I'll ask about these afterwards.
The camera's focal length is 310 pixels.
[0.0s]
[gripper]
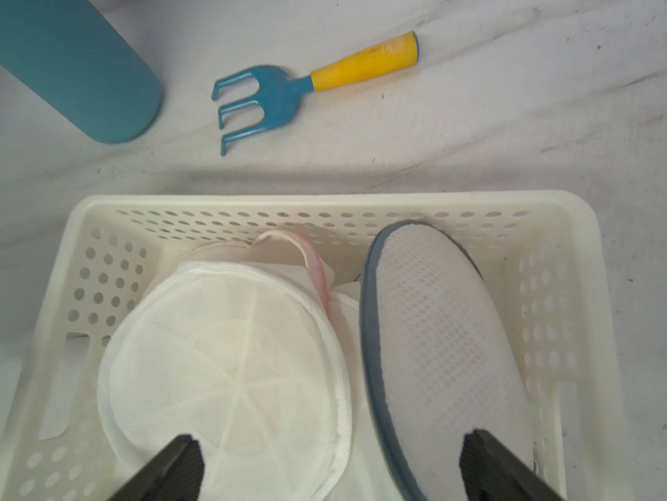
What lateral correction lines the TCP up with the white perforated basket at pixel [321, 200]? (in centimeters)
0.6 left
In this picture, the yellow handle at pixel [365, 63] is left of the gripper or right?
right
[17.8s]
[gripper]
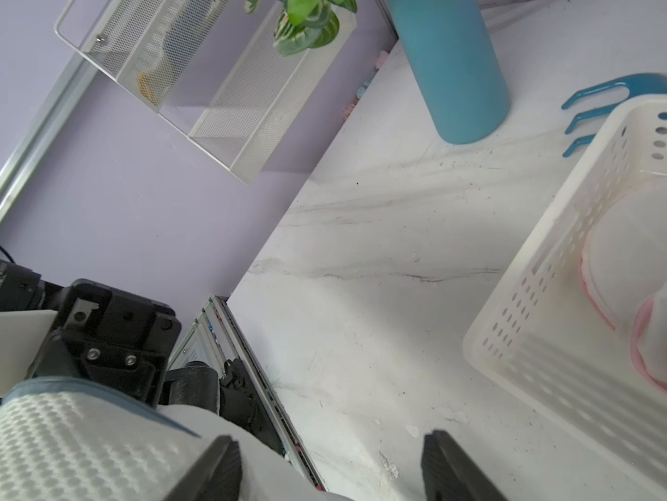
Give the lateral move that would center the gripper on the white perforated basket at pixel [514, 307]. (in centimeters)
16.7 right
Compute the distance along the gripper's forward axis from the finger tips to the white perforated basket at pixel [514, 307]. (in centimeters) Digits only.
17.7
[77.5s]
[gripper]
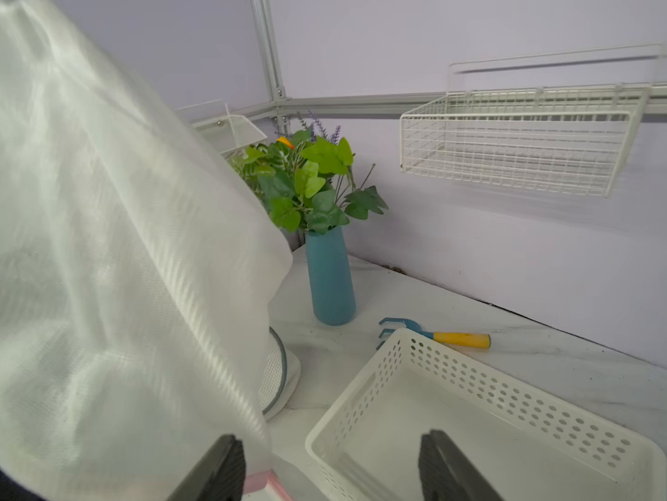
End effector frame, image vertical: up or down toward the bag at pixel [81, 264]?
up
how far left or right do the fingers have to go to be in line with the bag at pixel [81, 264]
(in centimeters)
9.9 left
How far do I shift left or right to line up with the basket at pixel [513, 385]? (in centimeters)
26.1 right
